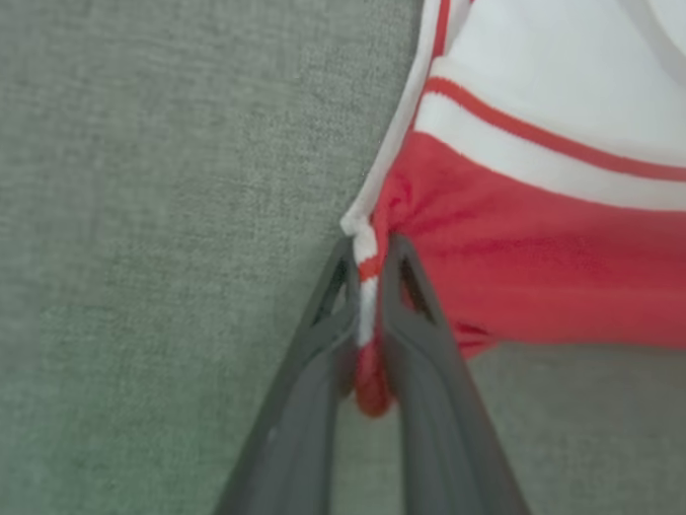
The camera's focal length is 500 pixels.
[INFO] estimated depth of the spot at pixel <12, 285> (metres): 0.10
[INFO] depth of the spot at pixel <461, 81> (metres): 0.12
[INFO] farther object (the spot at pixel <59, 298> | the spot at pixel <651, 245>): spot at pixel <651, 245>
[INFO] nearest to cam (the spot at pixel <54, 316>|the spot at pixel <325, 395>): spot at pixel <325, 395>
